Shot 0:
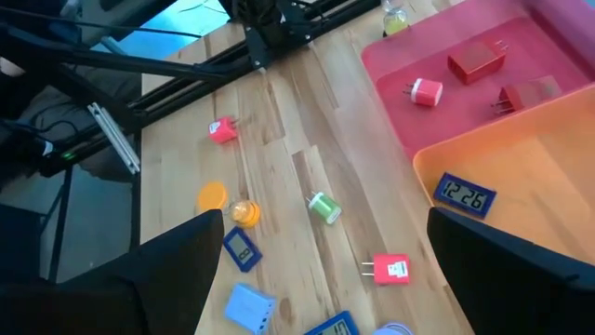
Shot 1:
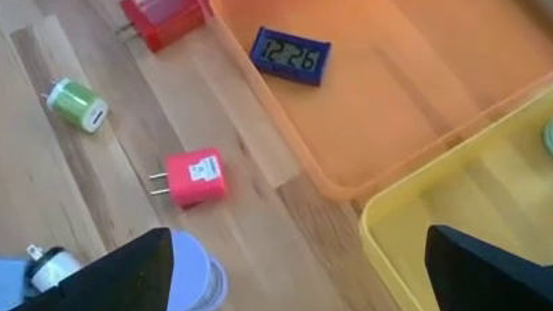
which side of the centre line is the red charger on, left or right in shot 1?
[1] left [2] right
[1] left
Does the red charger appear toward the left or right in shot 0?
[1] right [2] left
[1] right
